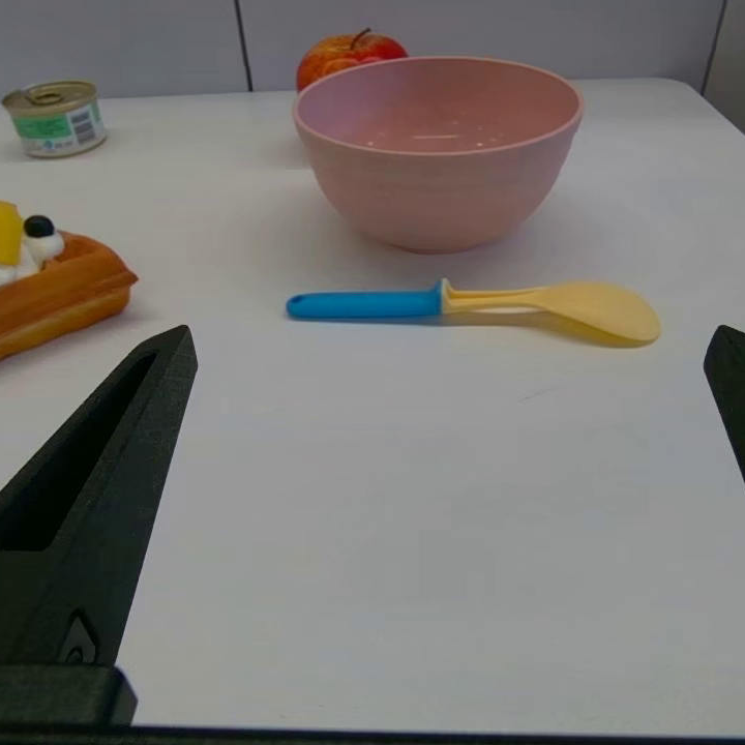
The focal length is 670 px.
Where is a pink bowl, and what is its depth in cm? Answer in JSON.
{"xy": [438, 132], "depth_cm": 45.8}
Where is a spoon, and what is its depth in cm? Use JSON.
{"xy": [594, 303], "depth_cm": 33.4}
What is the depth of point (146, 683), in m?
0.20
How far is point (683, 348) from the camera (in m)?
0.32
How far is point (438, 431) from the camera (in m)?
0.28
